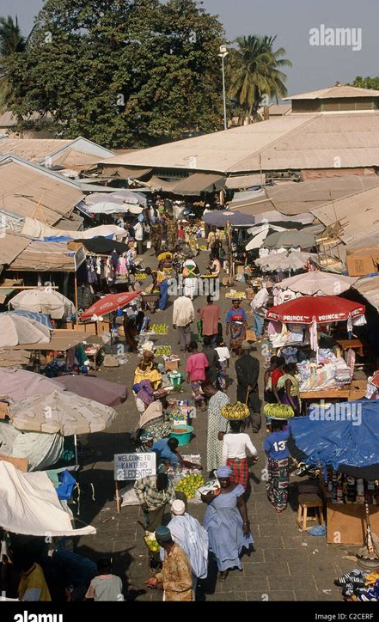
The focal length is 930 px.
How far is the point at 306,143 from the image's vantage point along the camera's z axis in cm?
4172

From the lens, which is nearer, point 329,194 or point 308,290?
point 308,290

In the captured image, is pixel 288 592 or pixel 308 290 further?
pixel 308 290

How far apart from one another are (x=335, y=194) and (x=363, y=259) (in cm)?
1217

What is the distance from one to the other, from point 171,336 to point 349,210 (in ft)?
19.6

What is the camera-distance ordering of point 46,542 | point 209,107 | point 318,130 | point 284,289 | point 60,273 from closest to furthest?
1. point 46,542
2. point 284,289
3. point 60,273
4. point 318,130
5. point 209,107

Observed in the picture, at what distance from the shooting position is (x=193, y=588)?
931 centimetres

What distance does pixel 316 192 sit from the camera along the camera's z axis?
29777 mm

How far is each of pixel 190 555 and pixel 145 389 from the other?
6100mm

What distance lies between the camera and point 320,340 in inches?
765

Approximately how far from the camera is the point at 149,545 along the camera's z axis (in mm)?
10755

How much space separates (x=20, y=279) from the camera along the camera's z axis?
21969 millimetres

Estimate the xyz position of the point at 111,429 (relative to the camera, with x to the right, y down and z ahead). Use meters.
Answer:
(-1.35, 2.04, 16.02)

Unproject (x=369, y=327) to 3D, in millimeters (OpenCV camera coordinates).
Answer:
(3492, 324, 17939)

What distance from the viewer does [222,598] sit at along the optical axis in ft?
33.1

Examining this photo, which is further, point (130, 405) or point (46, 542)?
point (130, 405)

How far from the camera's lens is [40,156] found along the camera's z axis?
49714 mm

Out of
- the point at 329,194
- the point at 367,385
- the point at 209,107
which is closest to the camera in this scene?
the point at 367,385

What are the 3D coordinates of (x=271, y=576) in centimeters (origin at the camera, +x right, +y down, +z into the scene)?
(93, 302, 1055)

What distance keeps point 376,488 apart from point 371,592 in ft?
6.48

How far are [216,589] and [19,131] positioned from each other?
2324 inches

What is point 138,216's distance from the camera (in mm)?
36318

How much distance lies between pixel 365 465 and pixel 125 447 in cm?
530
